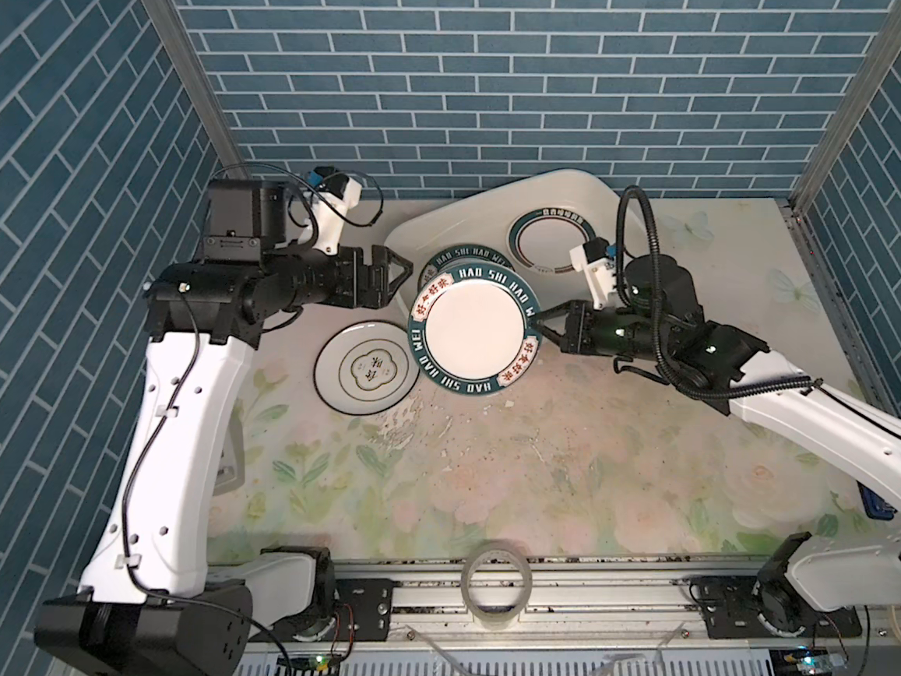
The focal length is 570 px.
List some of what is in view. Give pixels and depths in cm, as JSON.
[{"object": "clear tape roll", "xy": [488, 621], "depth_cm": 72.3}, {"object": "white cable tie strip", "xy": [656, 654], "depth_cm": 72.5}]
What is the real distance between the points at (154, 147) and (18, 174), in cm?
27.4
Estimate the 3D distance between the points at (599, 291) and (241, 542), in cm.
61.7
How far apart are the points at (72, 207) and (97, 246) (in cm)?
6.7
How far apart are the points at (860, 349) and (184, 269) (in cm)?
111.4
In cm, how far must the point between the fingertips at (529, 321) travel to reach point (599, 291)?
11.0
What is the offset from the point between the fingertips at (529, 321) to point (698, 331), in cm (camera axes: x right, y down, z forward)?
17.7, -0.7, -14.9
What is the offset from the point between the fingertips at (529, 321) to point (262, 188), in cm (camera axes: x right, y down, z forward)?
-25.0, -14.9, -24.7
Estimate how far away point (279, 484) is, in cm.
86.3
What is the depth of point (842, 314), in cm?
112.4
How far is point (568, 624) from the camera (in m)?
0.745
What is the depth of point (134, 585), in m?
0.370
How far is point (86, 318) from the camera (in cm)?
76.7
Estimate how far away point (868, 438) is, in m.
0.476
